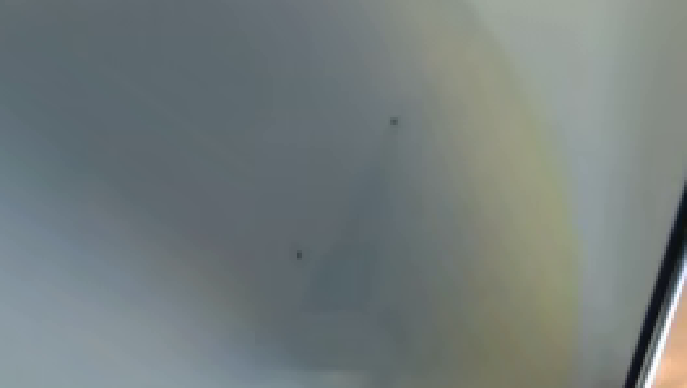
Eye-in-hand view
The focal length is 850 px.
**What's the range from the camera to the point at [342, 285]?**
0.076 metres

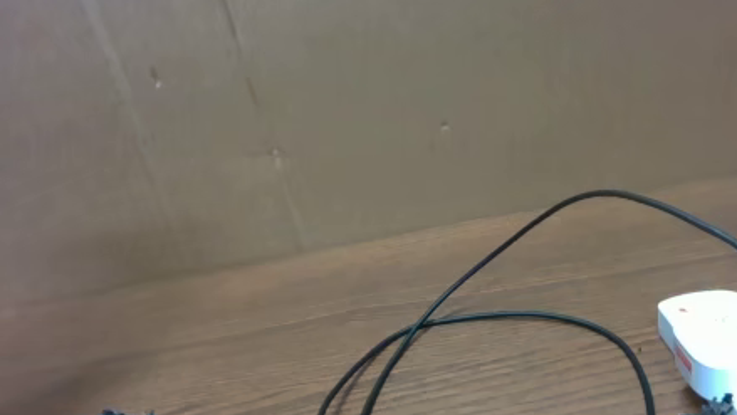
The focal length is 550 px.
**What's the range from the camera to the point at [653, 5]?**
0.538 metres

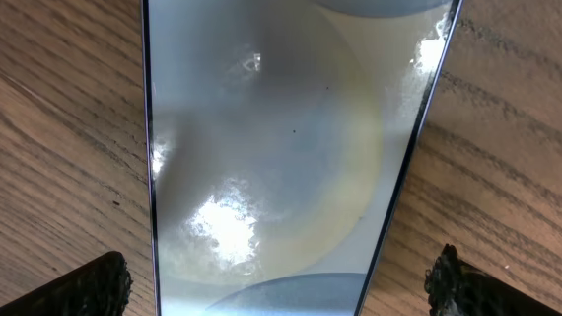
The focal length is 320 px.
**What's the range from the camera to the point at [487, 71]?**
0.088 metres

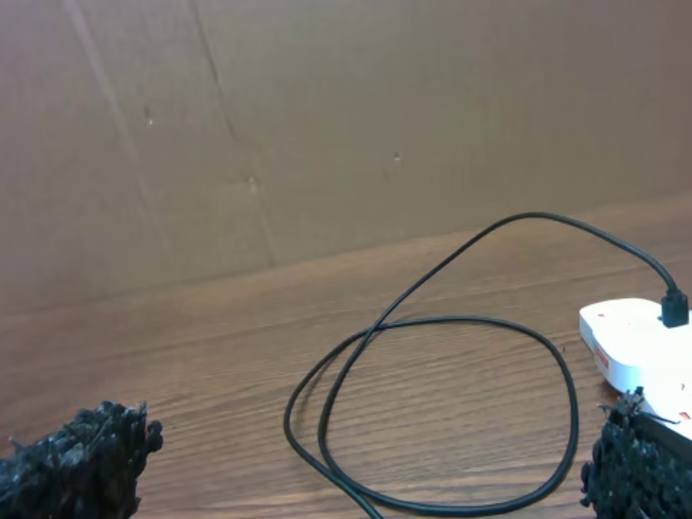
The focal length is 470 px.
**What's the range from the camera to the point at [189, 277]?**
0.687 metres

